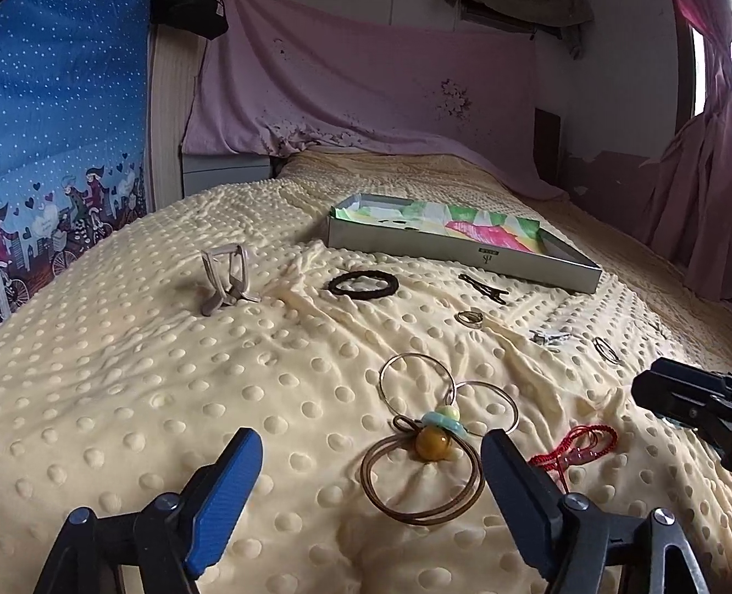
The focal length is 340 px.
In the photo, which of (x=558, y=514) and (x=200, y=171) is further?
(x=200, y=171)

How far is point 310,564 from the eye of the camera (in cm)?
9.8

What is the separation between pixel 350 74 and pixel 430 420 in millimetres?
1772

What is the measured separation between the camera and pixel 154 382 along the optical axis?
156mm

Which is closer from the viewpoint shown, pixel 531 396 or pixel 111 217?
pixel 531 396

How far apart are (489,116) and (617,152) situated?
69.4cm

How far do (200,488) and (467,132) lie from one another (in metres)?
1.854

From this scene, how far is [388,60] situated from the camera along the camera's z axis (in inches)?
57.23

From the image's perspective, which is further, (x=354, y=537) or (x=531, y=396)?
(x=531, y=396)

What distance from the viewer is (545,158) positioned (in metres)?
1.617

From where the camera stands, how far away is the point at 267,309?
0.806 ft

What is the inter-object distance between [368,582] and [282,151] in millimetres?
1455

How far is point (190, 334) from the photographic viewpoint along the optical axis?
20.7cm

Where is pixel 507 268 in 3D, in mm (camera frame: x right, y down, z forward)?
(164, -37, 371)

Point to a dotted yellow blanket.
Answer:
[103, 402]

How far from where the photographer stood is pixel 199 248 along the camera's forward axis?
34.3 centimetres

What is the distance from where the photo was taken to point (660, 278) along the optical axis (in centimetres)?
72.3

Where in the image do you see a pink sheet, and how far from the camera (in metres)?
(366, 83), 1.478 metres

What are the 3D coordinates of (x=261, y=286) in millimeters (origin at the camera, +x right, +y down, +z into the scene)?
(-90, -10, 287)
